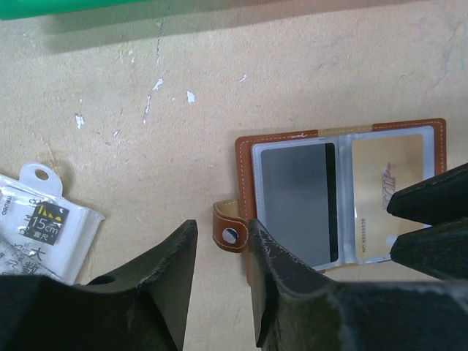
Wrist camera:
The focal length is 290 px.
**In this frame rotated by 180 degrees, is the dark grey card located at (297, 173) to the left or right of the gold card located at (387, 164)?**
right

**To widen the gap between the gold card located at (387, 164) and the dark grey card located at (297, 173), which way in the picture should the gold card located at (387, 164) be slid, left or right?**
right

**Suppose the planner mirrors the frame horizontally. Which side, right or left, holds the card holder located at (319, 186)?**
left

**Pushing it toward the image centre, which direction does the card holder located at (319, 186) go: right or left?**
left

